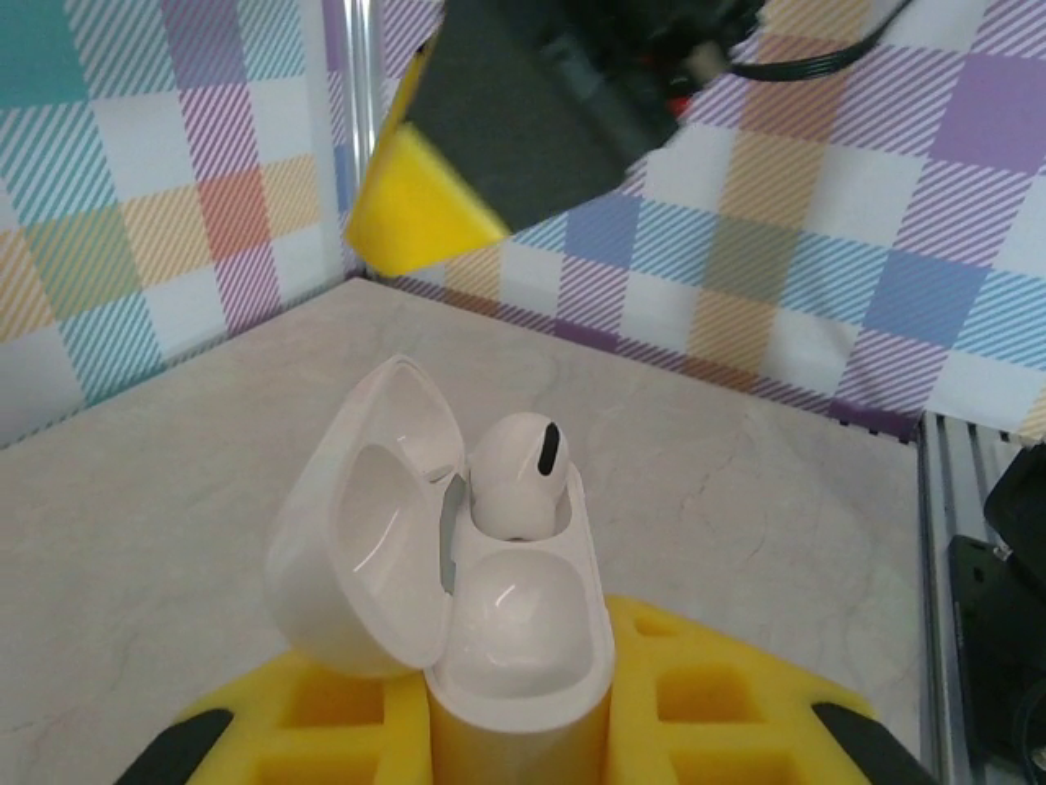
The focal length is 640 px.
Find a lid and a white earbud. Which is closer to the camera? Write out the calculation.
Lid: at (357, 597), depth ≈ 5.9 cm
White earbud: at (517, 465), depth ≈ 9.5 cm
Comparison: 5.9 < 9.5
Answer: lid
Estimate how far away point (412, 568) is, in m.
0.073
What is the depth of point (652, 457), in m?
0.594
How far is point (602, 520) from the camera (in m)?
0.519
